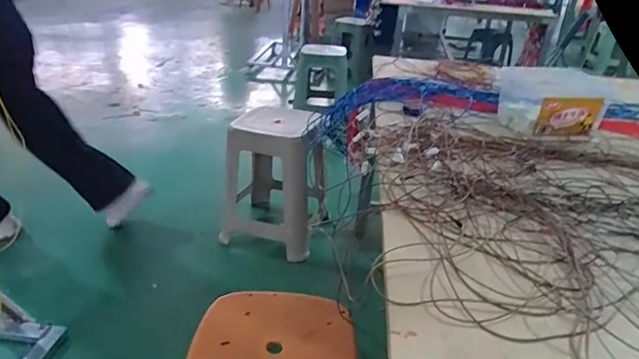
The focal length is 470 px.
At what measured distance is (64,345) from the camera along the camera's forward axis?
4.012 feet

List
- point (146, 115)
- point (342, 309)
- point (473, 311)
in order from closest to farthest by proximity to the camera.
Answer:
point (473, 311) → point (342, 309) → point (146, 115)

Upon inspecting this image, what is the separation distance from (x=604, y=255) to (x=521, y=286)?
0.161 m

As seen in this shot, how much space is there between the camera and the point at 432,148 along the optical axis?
0.819 meters

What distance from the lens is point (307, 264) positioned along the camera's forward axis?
1709 mm

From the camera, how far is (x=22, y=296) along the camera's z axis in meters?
1.531

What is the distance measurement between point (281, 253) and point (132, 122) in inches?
56.38

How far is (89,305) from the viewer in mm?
1628

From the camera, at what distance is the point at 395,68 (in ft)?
5.105

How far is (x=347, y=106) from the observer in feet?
4.159

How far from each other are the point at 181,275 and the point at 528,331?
1.452m

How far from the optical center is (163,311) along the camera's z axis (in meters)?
1.732

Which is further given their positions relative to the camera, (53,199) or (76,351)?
(53,199)

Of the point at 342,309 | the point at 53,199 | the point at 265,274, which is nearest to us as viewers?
the point at 342,309

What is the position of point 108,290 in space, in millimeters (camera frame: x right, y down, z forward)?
(-746, 393, 1653)

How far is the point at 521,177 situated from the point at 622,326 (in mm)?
352

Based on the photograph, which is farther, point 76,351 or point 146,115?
point 146,115

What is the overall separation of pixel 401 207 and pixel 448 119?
37.9cm

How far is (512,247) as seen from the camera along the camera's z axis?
63.0 cm

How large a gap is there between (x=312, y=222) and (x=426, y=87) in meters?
0.720

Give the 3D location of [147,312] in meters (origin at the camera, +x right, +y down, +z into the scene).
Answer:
(-0.628, 0.486, 1.706)

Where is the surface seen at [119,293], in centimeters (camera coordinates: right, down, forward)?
(-71.5, 40.5, 166.9)

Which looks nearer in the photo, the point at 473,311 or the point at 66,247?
the point at 473,311
